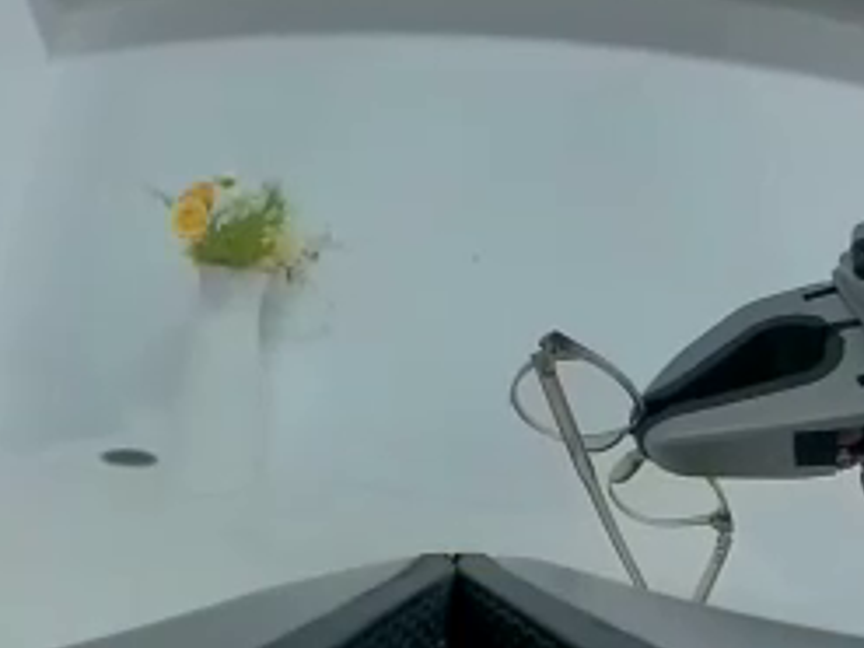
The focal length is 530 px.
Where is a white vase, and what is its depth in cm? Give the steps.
Pixel: (222, 422)
Endpoints: (184, 375), (267, 383)
Span in pixels = √((267 − 184)² + (383 − 375)²) = 83 px
True span ≈ 9.0 cm
Distance = focal length × true span / span in pixels = 530 × 9.0 / 83 = 57.5 cm
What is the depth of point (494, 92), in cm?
62.6
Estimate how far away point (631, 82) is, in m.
0.602
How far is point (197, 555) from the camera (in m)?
0.376
